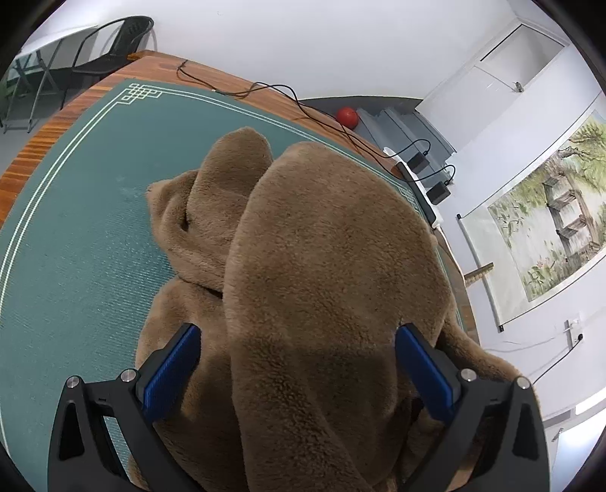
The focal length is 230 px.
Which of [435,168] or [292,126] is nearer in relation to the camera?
[292,126]

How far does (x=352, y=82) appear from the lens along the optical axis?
1515 millimetres

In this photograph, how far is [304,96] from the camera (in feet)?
5.291

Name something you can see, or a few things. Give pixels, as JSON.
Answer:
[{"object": "brown fleece garment", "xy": [322, 288]}, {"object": "wooden tabletop", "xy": [46, 133]}]

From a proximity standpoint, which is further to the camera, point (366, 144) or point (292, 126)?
point (366, 144)

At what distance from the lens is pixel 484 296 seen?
3.422ft

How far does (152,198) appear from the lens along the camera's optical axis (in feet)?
0.530

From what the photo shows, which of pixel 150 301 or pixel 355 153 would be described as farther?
pixel 355 153

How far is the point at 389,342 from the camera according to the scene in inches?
4.18

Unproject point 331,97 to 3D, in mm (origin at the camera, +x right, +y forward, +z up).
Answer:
(287, 1643, 1379)

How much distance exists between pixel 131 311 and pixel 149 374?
0.106 meters

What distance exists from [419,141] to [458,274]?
1472mm

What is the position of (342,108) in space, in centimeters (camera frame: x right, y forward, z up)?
(38.8, 173.7, 133.8)

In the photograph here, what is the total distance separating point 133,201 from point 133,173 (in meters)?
0.041

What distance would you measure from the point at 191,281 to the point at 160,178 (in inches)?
5.50

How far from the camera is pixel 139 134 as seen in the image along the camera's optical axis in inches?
8.43

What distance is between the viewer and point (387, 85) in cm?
153.2

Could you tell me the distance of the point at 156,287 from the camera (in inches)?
6.32
